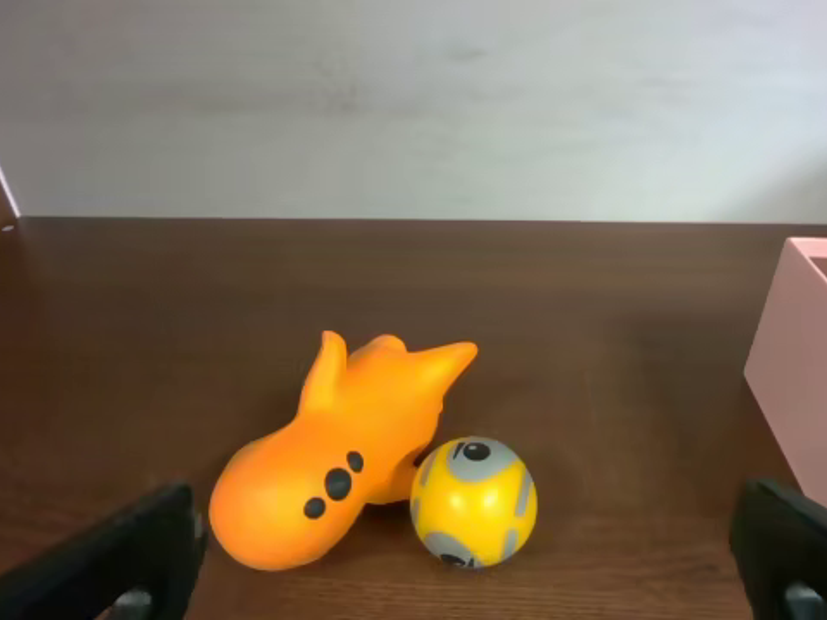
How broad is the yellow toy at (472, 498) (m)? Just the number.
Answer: 0.057
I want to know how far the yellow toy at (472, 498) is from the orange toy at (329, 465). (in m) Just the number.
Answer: 0.064
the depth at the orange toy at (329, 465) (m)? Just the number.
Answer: 0.245
